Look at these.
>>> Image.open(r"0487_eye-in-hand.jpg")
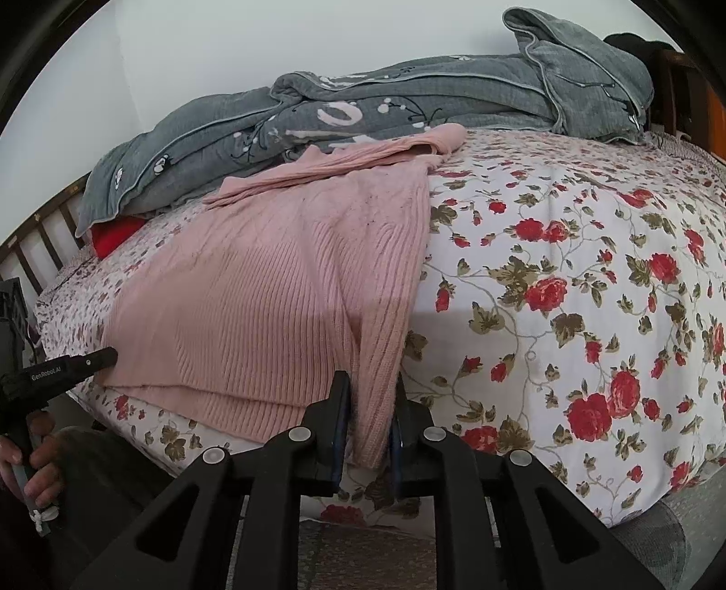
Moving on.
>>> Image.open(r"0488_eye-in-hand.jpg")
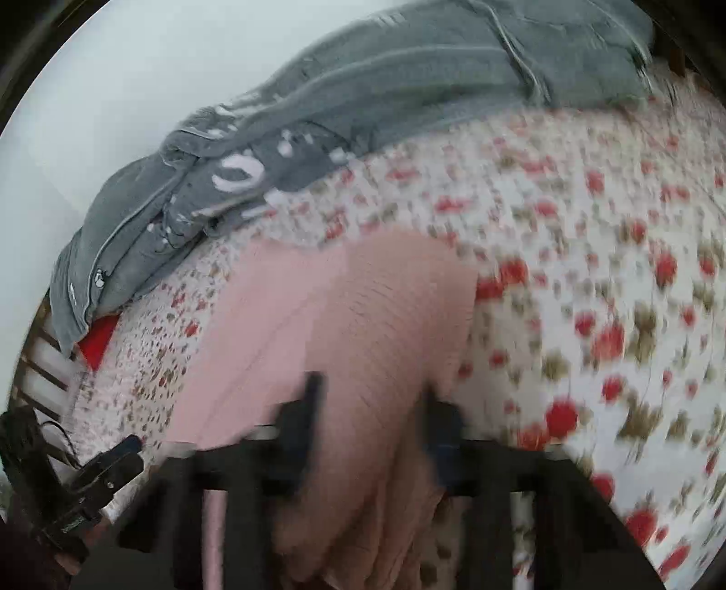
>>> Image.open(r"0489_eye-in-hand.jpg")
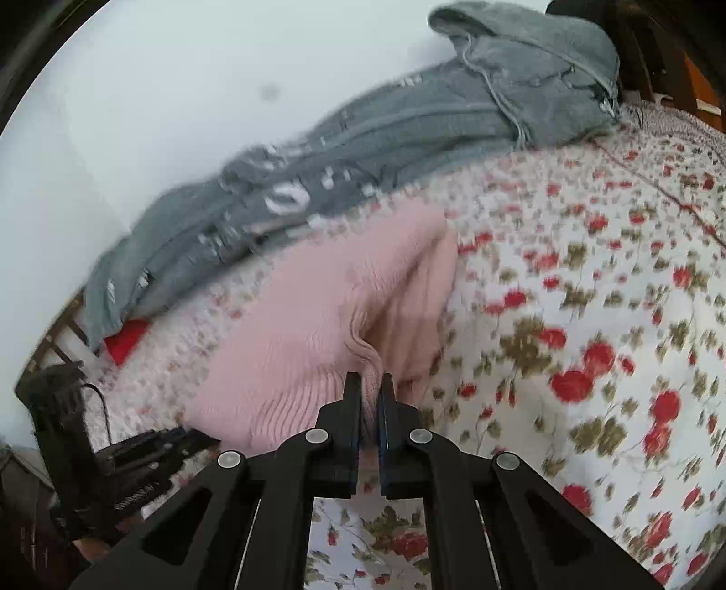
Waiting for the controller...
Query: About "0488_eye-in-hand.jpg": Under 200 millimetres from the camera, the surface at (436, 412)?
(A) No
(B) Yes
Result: (B)
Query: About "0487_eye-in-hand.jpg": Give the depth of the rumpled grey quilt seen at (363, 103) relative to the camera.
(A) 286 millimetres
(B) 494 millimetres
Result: (B)
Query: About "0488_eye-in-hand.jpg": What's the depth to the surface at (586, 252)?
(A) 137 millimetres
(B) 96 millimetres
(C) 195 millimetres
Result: (A)
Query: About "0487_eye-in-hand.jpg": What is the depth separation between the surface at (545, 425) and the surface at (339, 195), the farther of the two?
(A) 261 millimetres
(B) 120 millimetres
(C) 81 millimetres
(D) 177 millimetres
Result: (B)
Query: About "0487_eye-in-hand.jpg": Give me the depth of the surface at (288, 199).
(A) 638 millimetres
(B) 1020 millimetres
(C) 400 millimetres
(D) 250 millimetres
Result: (D)
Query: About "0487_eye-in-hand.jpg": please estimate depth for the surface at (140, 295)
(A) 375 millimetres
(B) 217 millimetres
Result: (B)
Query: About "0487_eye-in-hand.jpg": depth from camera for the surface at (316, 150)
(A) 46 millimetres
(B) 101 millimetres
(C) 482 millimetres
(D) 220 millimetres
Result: (C)
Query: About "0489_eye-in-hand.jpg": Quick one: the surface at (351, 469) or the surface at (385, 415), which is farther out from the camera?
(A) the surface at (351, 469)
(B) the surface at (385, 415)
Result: (B)
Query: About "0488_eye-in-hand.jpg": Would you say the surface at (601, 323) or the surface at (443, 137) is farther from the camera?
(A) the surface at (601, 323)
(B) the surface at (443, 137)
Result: (B)
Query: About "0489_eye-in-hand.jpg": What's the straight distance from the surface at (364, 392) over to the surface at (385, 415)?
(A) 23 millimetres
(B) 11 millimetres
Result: (A)
